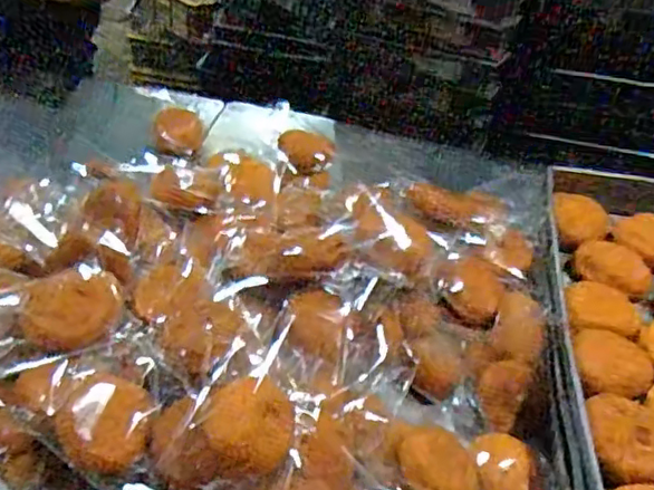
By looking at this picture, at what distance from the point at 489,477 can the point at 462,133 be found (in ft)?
2.781

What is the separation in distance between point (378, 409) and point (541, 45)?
0.879 metres

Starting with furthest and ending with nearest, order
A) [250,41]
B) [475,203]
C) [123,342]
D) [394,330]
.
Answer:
[250,41]
[475,203]
[394,330]
[123,342]

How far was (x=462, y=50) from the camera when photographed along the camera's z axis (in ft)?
4.515

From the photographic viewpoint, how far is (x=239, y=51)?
1.733 meters

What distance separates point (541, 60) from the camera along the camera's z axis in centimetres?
133.0

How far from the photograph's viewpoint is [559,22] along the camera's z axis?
4.228ft

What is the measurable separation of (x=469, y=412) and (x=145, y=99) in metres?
0.891

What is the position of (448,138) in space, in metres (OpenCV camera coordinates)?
(0.256, -0.225, 1.429)

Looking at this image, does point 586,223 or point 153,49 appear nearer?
point 586,223

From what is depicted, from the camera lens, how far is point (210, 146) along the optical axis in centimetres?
120.2

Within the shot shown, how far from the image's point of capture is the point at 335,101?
1.510 meters

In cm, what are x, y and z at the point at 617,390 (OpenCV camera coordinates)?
(32.2, 16.1, 75.5)

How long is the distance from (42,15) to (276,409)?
109.6cm

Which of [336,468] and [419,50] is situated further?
[419,50]

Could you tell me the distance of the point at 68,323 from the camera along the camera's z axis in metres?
0.685

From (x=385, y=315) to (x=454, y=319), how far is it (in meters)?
0.085

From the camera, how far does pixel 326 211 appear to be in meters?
0.925

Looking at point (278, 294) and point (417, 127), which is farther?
point (417, 127)

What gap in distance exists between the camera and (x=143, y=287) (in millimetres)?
783

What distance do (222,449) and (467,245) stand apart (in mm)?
515

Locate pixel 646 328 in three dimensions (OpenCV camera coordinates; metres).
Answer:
(0.382, 0.101, 0.818)

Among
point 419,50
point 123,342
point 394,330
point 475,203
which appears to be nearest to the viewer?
point 123,342
